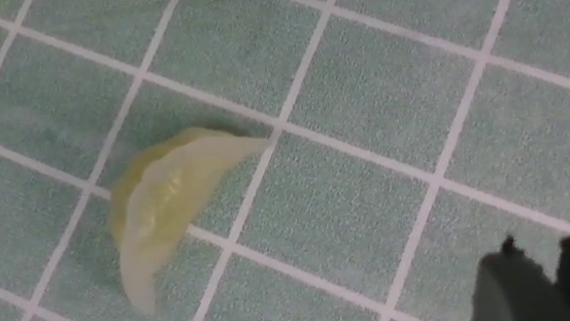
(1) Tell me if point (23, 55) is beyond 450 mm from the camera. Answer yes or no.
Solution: no
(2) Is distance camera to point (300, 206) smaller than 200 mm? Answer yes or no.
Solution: no
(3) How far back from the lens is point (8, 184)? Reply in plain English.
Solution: I'd say 293 mm.
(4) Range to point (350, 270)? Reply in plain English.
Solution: I'd say 275 mm.
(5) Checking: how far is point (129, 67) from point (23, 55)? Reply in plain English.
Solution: Approximately 38 mm.
